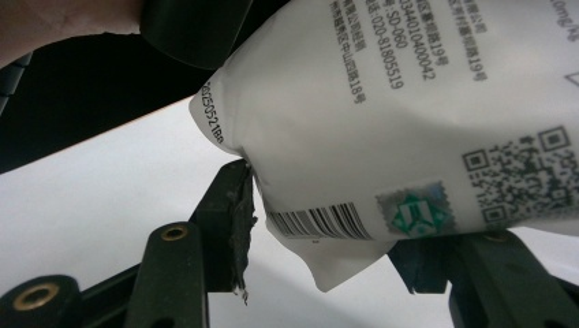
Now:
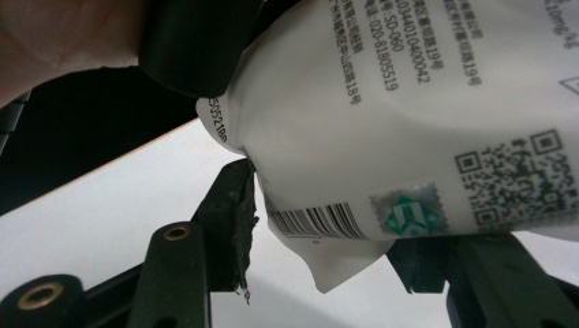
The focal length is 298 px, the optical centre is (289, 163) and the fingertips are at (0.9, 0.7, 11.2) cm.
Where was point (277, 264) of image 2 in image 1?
[277, 251]
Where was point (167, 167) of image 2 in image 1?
[164, 139]
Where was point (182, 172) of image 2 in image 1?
[179, 145]
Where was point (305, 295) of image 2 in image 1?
[306, 286]
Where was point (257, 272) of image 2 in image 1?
[257, 257]
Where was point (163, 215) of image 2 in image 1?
[159, 185]
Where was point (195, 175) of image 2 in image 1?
[192, 148]
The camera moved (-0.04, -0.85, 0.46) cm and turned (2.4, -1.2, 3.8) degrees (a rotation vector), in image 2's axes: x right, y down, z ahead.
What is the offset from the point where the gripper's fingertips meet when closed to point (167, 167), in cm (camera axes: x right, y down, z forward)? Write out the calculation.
In image 1: (164, 139)
Lens distortion: small
Without the rotation = (164, 139) rotated by (-2.4, 1.2, -3.8) degrees = (171, 160)
Parallax in y = 160 - 167 = -7 px, too small to triangulate
Depth ≈ 33.2 cm
Right of the camera = (x - centre x) * depth / focal length = (167 - 289) * 33.2 / 298 = -13.6 cm
Down from the camera = (y - centre y) * depth / focal length = (167 - 163) * 33.2 / 298 = 0.4 cm
From the fingertips = (right, down, depth) - fingertips = (-13.6, 0.4, 33.2) - (0.9, 0.7, 11.2) = (-14.5, -0.3, 22.0) cm
Would the fingertips close on that exact spot? no
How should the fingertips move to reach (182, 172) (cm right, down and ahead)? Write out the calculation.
In image 1: (179, 145)
Lens distortion: small
Without the rotation = (179, 145) rotated by (-2.4, 1.2, -3.8) degrees = (186, 165)
Parallax in y = 165 - 172 = -7 px, too small to triangulate
Depth ≈ 31.8 cm
Right of the camera = (x - centre x) * depth / focal length = (182 - 289) * 31.8 / 298 = -11.4 cm
Down from the camera = (y - centre y) * depth / focal length = (172 - 163) * 31.8 / 298 = 1.0 cm
From the fingertips = (right, down, depth) - fingertips = (-11.4, 1.0, 31.8) - (0.9, 0.7, 11.2) = (-12.3, 0.3, 20.6) cm
Would the fingertips close on that exact spot? no
